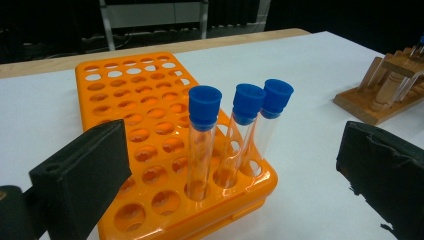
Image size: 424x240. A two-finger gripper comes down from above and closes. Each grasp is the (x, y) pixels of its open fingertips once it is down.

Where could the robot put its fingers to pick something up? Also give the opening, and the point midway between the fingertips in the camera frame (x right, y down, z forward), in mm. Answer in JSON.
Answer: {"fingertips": [[145, 147], [252, 131]], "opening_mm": 62, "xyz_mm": [-5, 10, 123]}

